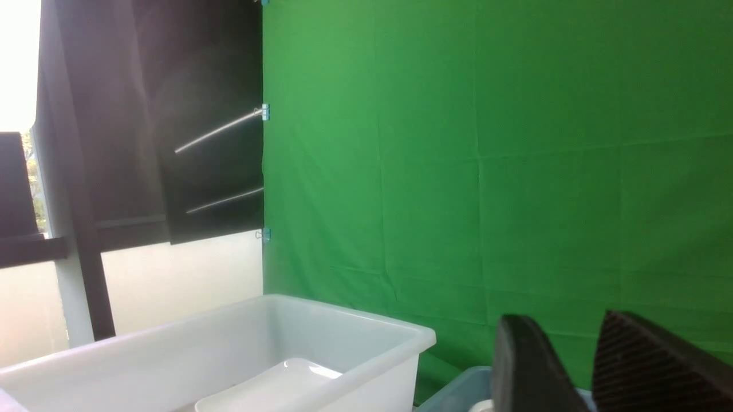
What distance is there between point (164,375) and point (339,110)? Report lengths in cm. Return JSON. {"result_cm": 53.8}
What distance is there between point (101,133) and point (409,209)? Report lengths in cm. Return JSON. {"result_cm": 84.9}
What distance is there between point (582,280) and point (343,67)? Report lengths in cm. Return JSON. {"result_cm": 53.6}
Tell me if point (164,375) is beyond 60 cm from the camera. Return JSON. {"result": true}
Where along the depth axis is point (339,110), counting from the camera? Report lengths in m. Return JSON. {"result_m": 0.939}
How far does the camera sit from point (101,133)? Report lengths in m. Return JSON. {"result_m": 1.263}
